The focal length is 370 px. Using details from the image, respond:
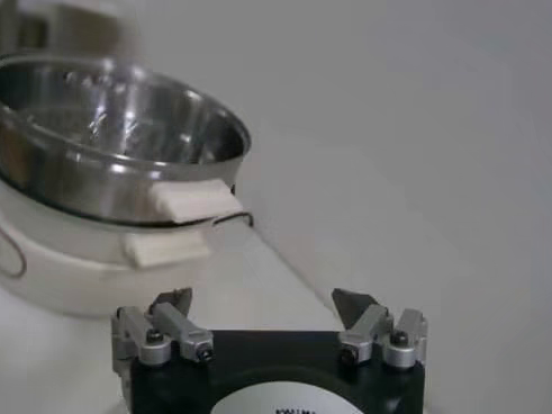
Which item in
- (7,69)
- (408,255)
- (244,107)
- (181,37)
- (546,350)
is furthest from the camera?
(181,37)

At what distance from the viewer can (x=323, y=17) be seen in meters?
0.562

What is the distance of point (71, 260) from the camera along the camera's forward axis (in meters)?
0.341

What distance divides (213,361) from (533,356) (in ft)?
1.377

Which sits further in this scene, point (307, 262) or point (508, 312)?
point (307, 262)

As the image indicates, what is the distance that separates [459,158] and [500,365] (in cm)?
24.2

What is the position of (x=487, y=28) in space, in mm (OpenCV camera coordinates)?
(221, -187, 404)

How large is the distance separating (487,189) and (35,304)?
1.655ft

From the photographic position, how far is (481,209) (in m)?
0.429

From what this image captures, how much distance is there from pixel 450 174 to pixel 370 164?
0.366 ft

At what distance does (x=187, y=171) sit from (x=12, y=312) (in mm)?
236

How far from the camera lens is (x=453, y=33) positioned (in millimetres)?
428

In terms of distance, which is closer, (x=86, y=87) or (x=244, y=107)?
(x=86, y=87)

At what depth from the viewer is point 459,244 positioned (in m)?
0.456

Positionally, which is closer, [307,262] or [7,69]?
[7,69]

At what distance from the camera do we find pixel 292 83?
625 millimetres

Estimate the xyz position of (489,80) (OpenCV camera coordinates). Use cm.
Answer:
(22.5, -13.4, 40.7)

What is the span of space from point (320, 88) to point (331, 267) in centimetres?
28.4

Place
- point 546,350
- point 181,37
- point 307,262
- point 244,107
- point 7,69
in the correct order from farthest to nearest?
point 181,37, point 244,107, point 307,262, point 546,350, point 7,69

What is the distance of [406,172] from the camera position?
0.493 metres

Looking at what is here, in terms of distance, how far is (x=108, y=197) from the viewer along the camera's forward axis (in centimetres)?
31.8

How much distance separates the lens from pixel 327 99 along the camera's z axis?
575mm

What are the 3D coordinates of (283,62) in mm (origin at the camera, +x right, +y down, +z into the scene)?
(12, -248, 634)
